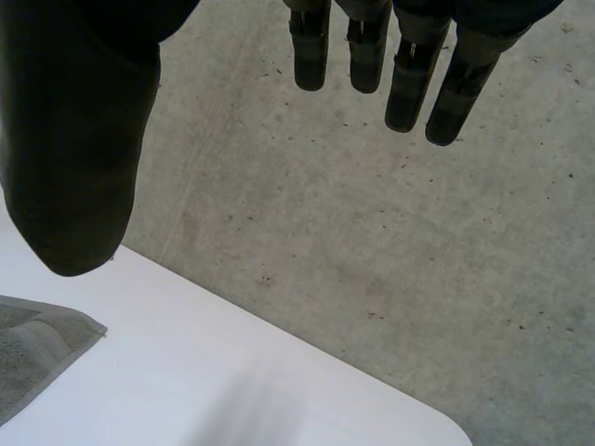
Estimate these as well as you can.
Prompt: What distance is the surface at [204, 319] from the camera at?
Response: 0.616m.

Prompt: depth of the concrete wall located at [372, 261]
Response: 0.650m.

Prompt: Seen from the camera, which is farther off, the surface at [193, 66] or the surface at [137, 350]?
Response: The surface at [193, 66].

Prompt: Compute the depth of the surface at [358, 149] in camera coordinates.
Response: 0.625m.

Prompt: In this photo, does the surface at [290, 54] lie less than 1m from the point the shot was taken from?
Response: Yep.

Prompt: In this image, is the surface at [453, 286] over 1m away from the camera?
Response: Nope.

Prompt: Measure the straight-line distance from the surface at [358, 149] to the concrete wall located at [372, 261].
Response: 0.198m.

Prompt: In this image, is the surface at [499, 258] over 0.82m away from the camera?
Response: Nope.

